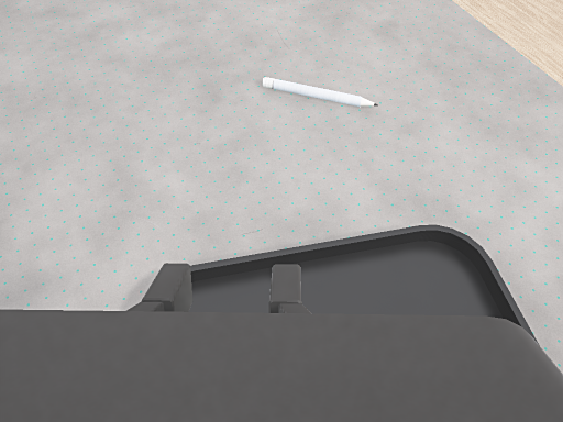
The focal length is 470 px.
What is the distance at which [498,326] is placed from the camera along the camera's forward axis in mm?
83

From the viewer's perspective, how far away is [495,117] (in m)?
0.40

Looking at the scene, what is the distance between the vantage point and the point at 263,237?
0.32 m

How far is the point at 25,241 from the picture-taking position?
31.6cm

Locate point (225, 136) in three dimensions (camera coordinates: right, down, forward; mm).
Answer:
(-44, -59, 378)

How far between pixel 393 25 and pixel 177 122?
0.802ft

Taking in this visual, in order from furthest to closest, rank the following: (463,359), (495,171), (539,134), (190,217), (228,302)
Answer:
(539,134) → (495,171) → (190,217) → (228,302) → (463,359)

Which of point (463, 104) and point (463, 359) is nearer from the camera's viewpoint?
point (463, 359)

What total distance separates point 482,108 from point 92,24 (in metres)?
0.38

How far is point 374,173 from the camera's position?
358mm

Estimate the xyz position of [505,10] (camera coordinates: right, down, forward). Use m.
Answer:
(0.957, -0.858, 2.020)

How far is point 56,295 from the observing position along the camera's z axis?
0.29 metres

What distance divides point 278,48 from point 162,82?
115 millimetres

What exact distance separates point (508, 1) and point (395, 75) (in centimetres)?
202.1

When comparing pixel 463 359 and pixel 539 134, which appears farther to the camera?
pixel 539 134

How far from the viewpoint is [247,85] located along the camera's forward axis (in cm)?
41.6

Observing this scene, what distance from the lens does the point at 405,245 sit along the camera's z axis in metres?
0.32
